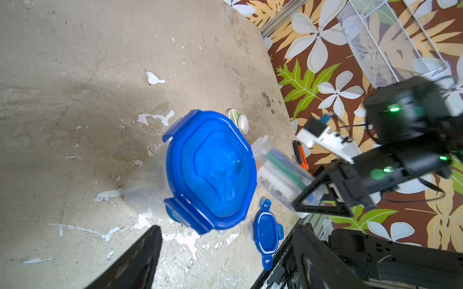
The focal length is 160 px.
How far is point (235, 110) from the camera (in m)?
0.41
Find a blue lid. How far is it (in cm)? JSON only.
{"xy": [209, 160], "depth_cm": 11.8}
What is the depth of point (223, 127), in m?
0.14
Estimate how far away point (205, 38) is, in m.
0.41
